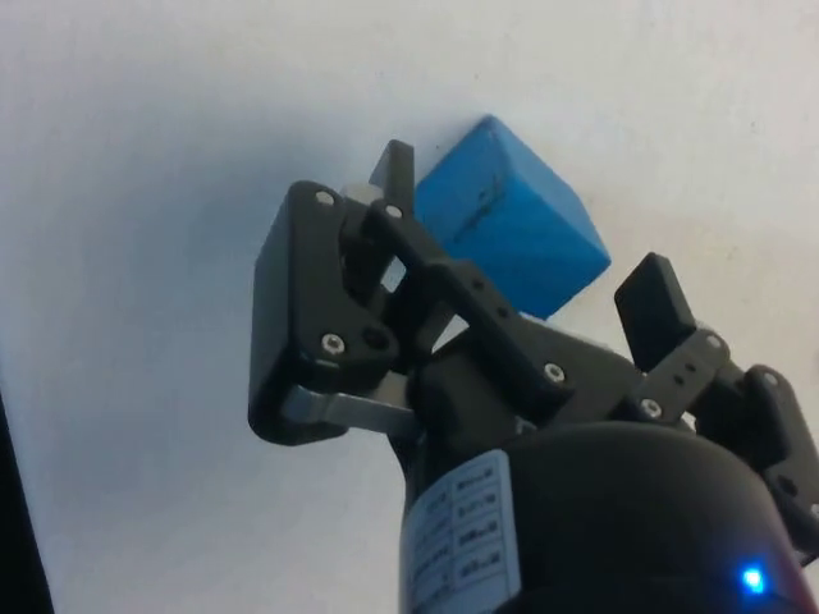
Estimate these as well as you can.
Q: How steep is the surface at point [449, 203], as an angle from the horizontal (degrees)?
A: 88
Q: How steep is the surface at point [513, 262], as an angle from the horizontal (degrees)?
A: 1
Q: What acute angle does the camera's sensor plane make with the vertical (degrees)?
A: 55
